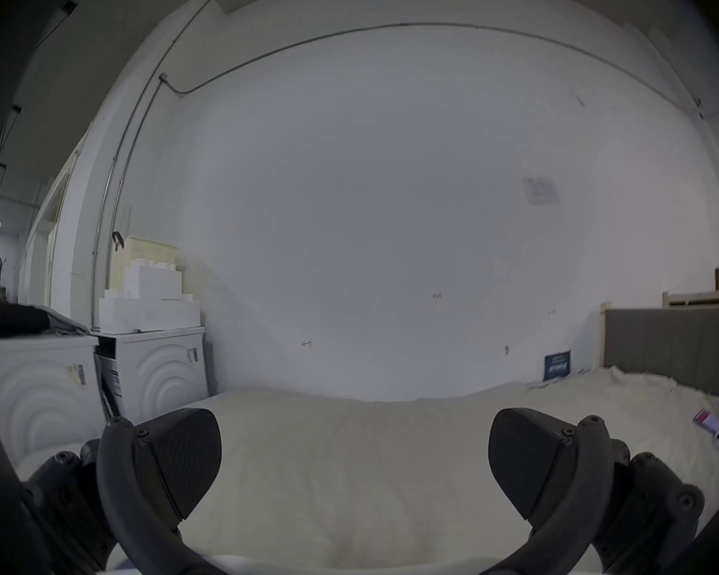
The distance from the camera to point x=353, y=290 is 46.4 inches.
Weighing point x=277, y=402 against point x=254, y=297 for camera distance, the nearer is point x=277, y=402.
From where the picture was taken, point x=475, y=85 is about 44.6 inches away.
The estimated depth of point x=146, y=372 from the camera is 30.1 inches.
The real-world distance between point x=277, y=402 and point x=314, y=374 is approximately 9.3 inches.
